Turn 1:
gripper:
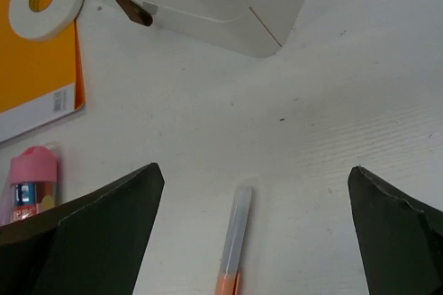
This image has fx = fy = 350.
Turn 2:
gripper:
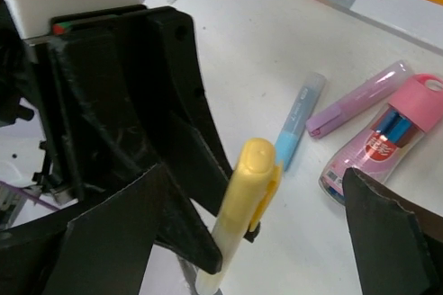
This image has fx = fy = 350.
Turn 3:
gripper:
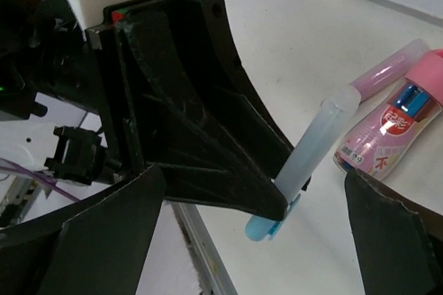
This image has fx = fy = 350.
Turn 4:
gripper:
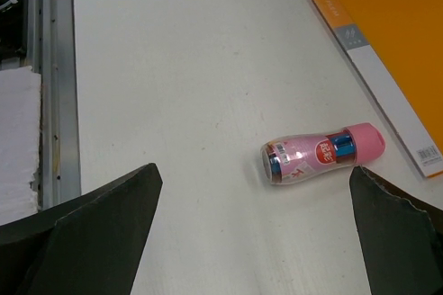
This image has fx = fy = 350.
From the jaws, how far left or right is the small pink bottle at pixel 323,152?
right by 2.4 in
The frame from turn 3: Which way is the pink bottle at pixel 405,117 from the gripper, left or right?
right
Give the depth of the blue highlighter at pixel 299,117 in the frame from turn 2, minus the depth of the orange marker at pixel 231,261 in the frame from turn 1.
3.8 in
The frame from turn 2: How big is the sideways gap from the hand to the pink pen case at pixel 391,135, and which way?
right by 4.2 in
